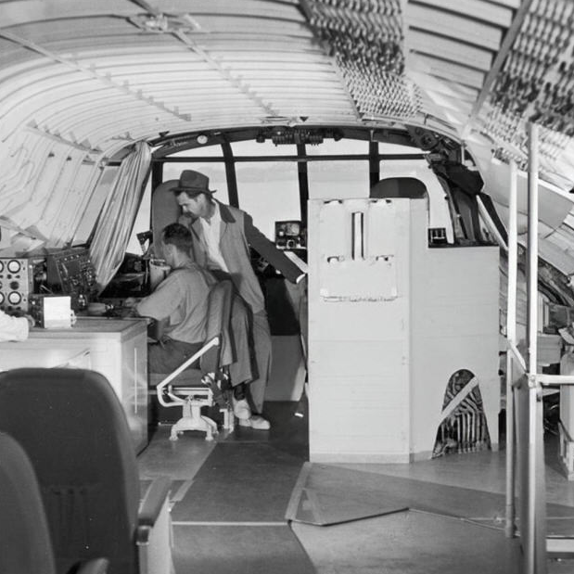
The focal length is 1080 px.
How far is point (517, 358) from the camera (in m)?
4.582
